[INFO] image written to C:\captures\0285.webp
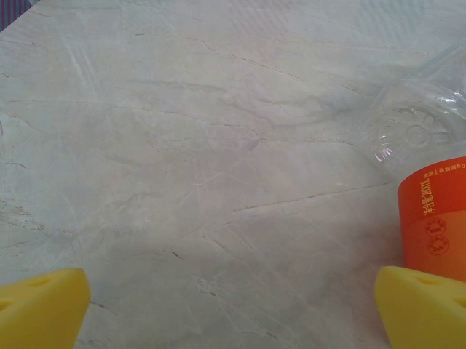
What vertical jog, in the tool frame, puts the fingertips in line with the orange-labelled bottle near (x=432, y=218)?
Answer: up 0.8 cm
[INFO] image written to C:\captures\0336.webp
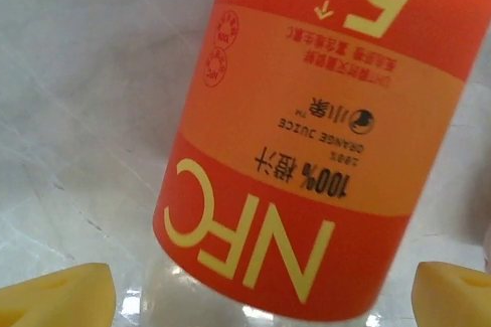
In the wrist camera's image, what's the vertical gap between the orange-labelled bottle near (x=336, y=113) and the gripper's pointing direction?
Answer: up 4.6 cm
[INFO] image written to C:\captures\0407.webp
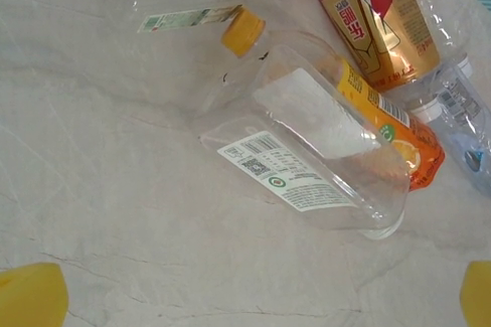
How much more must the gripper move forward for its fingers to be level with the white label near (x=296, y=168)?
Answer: roughly 14.5 cm
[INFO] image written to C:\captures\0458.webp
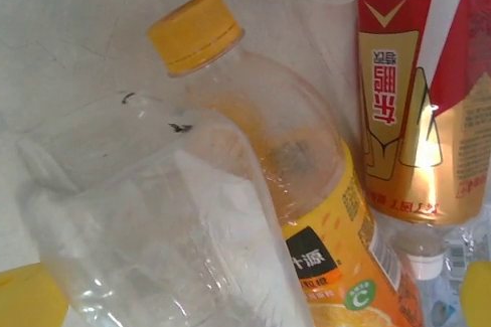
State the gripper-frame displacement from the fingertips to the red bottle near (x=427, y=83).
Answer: right 7.8 cm, up 1.2 cm, forward 10.8 cm
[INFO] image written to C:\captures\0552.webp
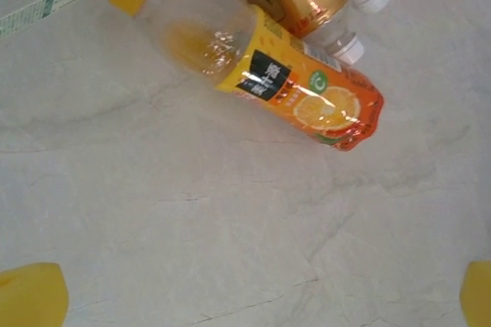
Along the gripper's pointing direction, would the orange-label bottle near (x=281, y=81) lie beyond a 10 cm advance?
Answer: yes
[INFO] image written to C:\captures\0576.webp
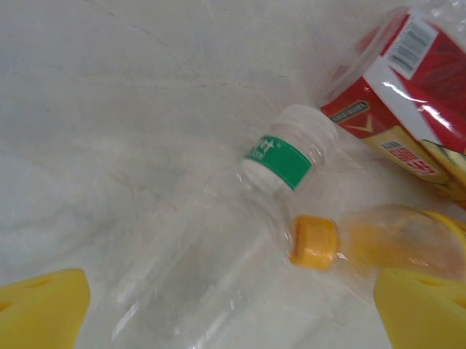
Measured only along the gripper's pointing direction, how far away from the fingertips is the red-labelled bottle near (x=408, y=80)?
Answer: roughly 9.0 cm
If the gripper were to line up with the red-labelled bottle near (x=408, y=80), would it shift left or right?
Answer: right
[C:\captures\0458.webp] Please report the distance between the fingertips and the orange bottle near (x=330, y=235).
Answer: roughly 6.9 cm
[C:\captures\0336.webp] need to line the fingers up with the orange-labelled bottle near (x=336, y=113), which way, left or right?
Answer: right
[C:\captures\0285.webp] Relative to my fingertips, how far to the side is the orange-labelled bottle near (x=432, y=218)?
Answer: right 8.0 cm
